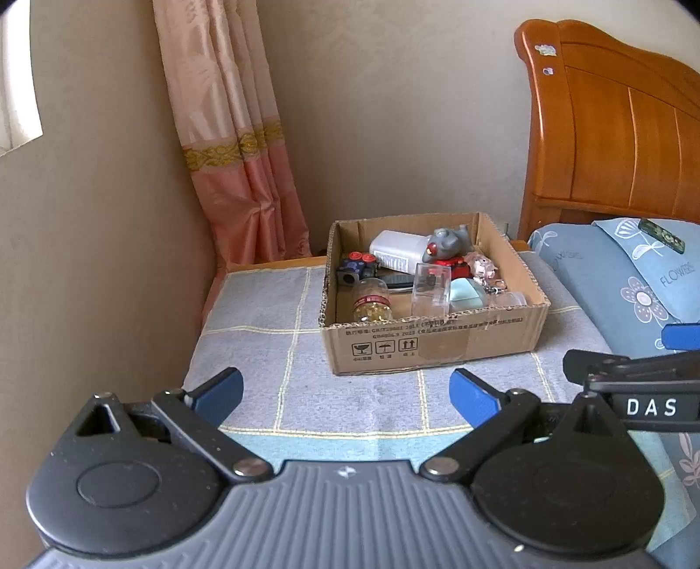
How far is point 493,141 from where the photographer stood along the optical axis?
84.0cm

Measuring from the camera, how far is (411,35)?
0.679 meters

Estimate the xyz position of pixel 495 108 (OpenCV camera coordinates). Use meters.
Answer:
(0.441, -0.547, 0.776)

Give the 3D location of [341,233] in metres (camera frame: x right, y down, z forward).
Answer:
(-0.007, -0.095, 0.512)

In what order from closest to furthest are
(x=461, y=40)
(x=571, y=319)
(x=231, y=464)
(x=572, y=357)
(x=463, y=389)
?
(x=231, y=464), (x=463, y=389), (x=572, y=357), (x=571, y=319), (x=461, y=40)

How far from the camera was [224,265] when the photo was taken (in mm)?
820

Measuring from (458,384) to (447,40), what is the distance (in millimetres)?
953

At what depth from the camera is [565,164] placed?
676 mm

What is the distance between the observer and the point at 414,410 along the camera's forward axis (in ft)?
1.029

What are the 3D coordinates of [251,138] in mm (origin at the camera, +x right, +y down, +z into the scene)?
(-199, -323, 607)

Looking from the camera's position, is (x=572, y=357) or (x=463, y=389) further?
(x=572, y=357)

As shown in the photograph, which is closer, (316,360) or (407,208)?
(316,360)

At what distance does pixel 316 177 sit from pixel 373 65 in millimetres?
394

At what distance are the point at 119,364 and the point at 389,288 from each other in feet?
1.599

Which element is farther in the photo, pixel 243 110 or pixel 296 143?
pixel 296 143

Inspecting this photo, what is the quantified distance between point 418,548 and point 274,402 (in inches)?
12.58

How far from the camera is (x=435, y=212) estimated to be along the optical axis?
3.310 feet

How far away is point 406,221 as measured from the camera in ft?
1.647

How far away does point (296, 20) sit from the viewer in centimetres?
66.8

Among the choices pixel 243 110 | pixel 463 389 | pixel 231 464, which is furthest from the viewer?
pixel 243 110

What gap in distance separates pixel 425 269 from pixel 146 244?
0.531m

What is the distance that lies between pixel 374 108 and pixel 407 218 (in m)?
0.526

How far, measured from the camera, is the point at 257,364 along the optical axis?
378mm
